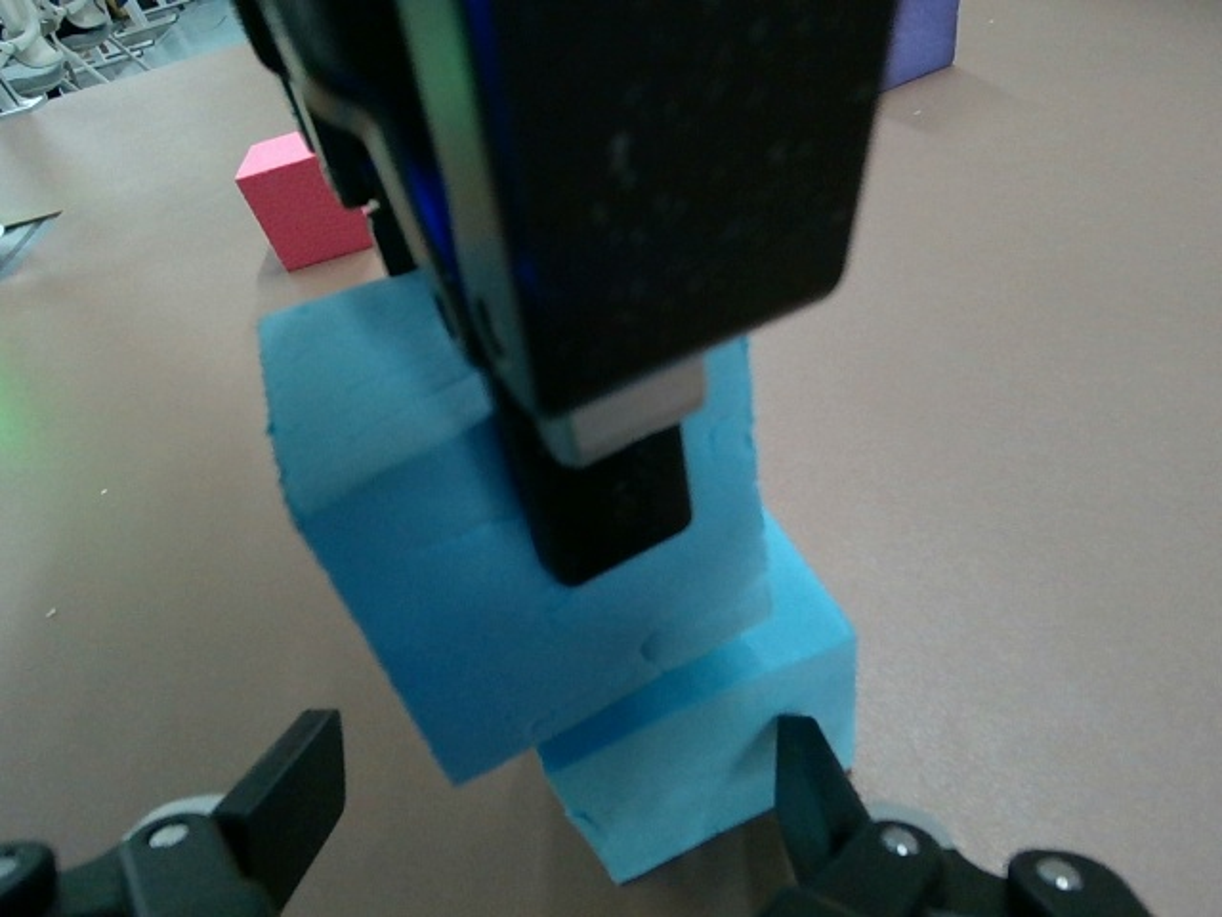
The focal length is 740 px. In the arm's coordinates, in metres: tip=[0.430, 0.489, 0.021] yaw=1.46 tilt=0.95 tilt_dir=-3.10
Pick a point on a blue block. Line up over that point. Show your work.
Blue block: pixel (499, 654)
Going straight down, the gripper lands at: (567, 730)
Offset right in the picture ≈ 0.007 m (measured parallel to the ground, though from here the point appears left of the landing spot)
Offset up in the picture ≈ -0.019 m (measured parallel to the ground, though from here the point appears above the landing spot)
Picture right, in the arm's axes = (cos(yaw), sin(yaw)) = (cos(1.46), sin(1.46)) = (0.111, 0.994)
Picture up, in the arm's axes = (-sin(yaw), cos(yaw)) = (-0.994, 0.111)
Move = offset right * picture right + offset up * picture up = 0.007 * (0.111, 0.994) + (-0.019) * (-0.994, 0.111) = (0.020, 0.005) m
Goal = tip + move = (0.430, 0.489) + (0.020, 0.005) = (0.450, 0.494) m
Length of the move = sqrt(0.020^2 + 0.005^2) = 0.021 m
Already lined up (within 0.02 m)? 0.021 >= 0.02, so no
